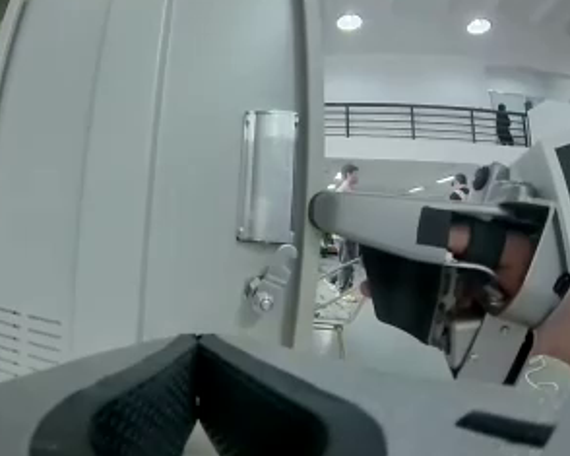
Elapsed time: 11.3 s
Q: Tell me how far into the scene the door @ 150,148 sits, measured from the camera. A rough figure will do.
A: Somewhere near 6 inches.
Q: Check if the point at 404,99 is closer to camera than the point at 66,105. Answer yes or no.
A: No
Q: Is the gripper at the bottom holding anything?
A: No, nothing can be seen held in the gripper at the bottom.
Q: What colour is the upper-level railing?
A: The railing is black.
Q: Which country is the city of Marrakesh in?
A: Morocco
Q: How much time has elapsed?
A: 11.3 seconds
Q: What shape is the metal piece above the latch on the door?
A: It is a tall, upright rectangle.
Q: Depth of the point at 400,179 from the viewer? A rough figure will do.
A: Looks like 227 inches.
